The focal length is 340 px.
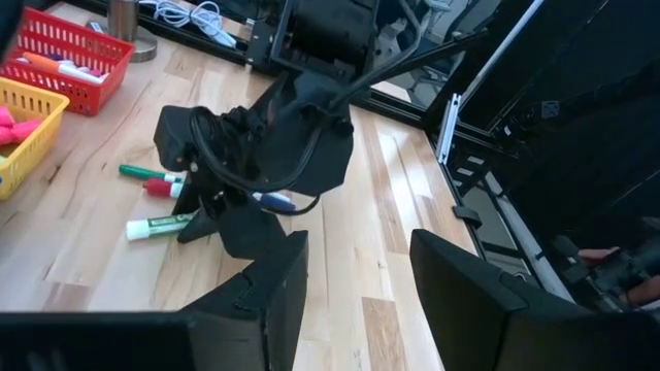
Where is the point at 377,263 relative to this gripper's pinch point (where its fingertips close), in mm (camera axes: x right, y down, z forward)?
(50, 79, 330)

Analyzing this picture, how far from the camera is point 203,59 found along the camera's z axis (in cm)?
59.6

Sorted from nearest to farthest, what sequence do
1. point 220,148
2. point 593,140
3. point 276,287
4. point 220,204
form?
point 276,287 < point 220,148 < point 220,204 < point 593,140

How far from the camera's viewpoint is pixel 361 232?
1.528ft

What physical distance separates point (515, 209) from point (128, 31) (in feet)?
8.360

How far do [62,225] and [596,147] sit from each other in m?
2.472

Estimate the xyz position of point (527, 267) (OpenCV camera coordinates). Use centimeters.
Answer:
(126.1, 50.8, 214.0)

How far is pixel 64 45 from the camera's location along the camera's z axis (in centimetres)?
43.1

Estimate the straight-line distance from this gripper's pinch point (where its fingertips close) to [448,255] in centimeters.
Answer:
3.2

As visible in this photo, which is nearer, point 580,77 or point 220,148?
point 220,148

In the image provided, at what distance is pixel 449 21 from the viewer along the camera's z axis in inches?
102.36

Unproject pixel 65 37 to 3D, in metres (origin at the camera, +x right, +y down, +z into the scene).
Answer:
(-0.344, -0.195, 0.426)

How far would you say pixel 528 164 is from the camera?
7.787ft

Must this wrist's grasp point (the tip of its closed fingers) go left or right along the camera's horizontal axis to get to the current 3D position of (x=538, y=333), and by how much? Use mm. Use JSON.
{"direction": "right", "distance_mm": 22}

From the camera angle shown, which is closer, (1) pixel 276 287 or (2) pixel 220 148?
(1) pixel 276 287

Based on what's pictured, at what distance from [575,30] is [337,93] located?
2.717 m

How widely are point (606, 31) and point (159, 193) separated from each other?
8.743ft

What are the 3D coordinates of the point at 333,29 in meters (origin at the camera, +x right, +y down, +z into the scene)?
(0.001, -0.117, 0.245)

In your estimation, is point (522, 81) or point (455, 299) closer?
point (455, 299)

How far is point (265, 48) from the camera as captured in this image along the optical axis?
0.666 m

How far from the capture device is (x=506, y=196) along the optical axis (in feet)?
8.179

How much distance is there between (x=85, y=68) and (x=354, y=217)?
41.3 centimetres

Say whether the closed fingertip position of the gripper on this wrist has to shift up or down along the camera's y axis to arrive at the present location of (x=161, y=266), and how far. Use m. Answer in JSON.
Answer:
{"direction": "down", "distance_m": 0.056}

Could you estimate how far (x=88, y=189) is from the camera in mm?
342

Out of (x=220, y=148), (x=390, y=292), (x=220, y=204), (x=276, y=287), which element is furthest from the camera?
(x=390, y=292)

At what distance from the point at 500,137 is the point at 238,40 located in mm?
660

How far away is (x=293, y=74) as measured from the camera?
245 mm
